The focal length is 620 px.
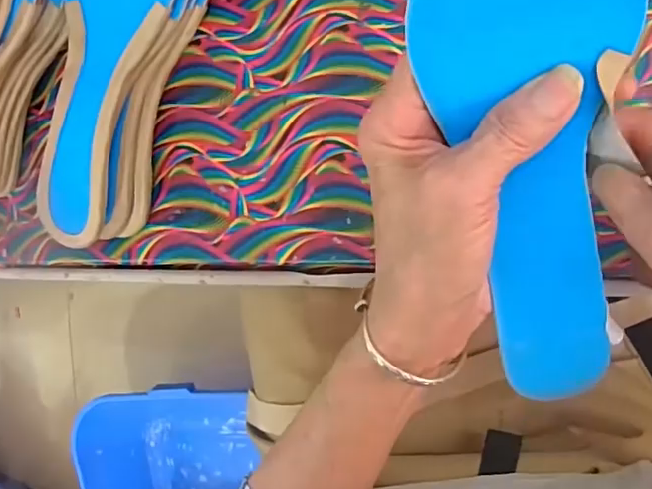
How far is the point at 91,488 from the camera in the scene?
1038 mm

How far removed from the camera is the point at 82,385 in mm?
1227

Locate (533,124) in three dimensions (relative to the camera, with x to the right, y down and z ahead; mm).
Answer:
(74, -45, 210)

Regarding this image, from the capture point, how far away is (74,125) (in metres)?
0.36

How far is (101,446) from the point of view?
1.07 m

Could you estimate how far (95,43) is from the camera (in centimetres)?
35.9

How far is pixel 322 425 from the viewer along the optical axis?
0.29 m

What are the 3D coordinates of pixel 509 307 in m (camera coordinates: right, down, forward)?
(0.078, 0.026, 0.252)

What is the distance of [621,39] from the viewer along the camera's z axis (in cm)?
19.0

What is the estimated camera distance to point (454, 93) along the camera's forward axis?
0.22 metres

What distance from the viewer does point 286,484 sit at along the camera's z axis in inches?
12.32

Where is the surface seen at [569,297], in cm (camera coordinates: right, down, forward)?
(10.1, 2.1, 24.0)
